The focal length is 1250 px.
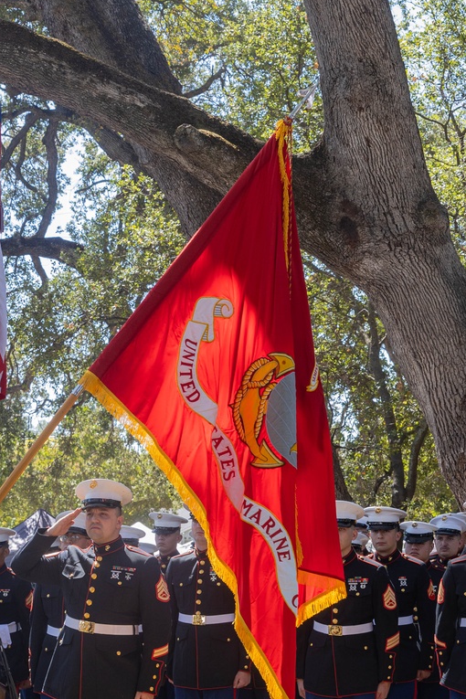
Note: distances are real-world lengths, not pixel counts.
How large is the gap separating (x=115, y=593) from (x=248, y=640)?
1.89m

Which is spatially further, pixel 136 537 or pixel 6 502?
pixel 6 502

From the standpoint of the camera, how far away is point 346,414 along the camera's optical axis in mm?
18507

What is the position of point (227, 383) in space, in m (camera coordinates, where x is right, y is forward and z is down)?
(-0.02, 5.97, 0.16)

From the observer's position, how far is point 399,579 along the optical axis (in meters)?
9.55

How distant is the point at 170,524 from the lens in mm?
10756

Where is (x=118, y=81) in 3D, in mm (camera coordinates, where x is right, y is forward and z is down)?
(-927, 10121, -2163)

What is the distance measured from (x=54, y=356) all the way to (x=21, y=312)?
150cm

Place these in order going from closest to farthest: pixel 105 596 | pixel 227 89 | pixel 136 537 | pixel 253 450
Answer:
pixel 253 450, pixel 105 596, pixel 136 537, pixel 227 89

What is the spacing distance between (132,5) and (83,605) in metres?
6.97

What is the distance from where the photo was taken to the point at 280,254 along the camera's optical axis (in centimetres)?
627

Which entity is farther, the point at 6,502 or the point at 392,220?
the point at 6,502

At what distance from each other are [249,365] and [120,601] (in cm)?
206

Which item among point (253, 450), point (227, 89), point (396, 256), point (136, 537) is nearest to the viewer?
point (253, 450)

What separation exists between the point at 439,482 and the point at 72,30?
12.5 metres

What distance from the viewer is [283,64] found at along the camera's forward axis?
1730cm

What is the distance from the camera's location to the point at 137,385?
5.95 meters

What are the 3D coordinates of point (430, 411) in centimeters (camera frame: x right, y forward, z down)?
(162, 1035, 51)

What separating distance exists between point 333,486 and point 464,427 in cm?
441

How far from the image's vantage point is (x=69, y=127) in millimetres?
19322

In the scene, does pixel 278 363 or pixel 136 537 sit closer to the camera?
pixel 278 363

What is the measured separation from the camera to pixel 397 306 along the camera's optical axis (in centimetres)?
1012

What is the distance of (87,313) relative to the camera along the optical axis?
52.9 ft
